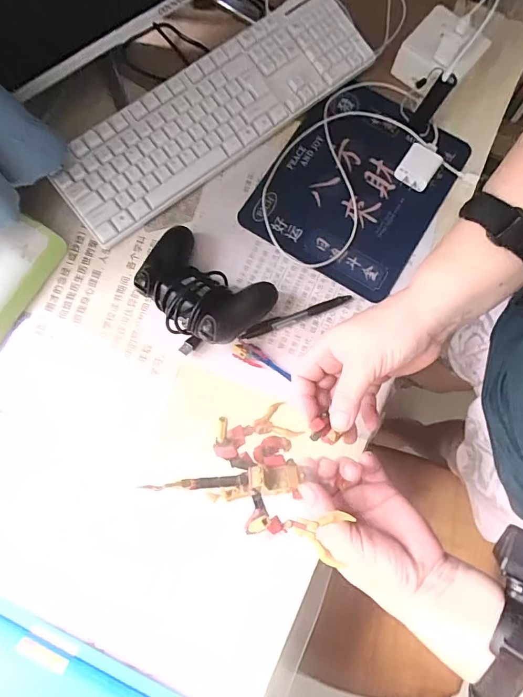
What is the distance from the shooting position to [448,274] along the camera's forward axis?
12.31 inches

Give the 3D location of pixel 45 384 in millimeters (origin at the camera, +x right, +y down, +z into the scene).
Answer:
(-257, 43, 497)

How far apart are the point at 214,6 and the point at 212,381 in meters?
0.497

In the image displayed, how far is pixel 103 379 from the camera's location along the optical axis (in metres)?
0.501

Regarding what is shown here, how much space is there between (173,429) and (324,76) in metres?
0.482

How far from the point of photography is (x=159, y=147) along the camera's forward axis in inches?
19.77

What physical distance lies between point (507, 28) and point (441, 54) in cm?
16.0

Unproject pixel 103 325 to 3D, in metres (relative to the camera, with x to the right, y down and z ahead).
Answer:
(-0.187, -0.027, 0.495)

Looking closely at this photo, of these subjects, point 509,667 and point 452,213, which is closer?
point 509,667

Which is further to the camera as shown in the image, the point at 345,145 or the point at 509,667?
the point at 345,145

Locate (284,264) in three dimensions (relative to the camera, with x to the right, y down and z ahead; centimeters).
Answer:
(2.8, -10.3, 51.2)

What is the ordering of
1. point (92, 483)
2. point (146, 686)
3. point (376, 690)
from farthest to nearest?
point (376, 690) > point (92, 483) > point (146, 686)

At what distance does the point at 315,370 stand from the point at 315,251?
214mm

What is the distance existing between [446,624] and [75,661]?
0.361m

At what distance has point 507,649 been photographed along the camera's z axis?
0.833 feet

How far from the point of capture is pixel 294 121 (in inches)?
21.55

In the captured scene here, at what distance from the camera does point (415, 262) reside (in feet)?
1.691

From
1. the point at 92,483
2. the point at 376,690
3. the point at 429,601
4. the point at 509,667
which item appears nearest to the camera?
the point at 509,667

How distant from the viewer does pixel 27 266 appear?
1.569 ft

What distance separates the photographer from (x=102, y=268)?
0.507m

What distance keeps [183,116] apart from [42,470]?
1.497ft

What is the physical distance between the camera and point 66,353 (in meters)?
0.497

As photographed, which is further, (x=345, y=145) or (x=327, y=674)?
(x=327, y=674)
